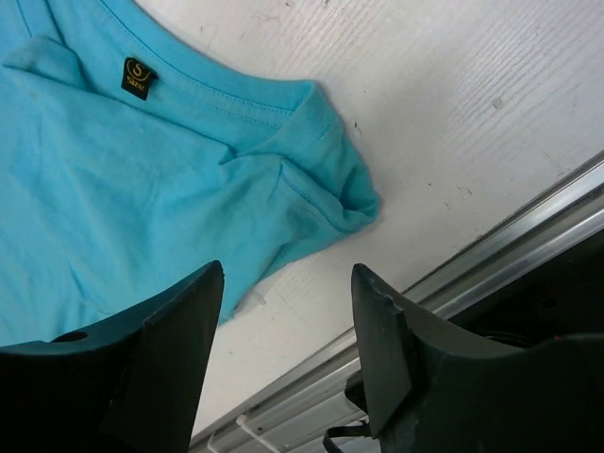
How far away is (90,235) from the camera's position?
0.256m

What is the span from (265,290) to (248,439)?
0.191m

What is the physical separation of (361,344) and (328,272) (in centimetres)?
9.7

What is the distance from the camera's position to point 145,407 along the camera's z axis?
3.04 inches

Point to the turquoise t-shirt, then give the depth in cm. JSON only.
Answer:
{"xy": [142, 170], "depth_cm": 21.8}

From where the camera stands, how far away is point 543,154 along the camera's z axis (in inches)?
6.33

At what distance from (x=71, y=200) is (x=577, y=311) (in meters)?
0.311

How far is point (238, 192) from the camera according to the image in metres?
0.197

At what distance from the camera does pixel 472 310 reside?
0.210 m

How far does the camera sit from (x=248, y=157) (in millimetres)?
189

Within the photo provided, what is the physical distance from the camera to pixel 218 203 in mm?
205

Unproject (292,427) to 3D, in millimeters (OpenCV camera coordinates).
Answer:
(-9, 170, 320)

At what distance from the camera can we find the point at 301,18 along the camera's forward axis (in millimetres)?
160

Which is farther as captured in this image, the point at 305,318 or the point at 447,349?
the point at 305,318

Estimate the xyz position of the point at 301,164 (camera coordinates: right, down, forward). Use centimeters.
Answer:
(0.0, -3.3, 18.1)

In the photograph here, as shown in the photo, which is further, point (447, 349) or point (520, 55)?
point (520, 55)

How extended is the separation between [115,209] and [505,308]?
9.49 inches

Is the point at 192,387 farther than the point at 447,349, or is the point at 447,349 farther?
the point at 192,387
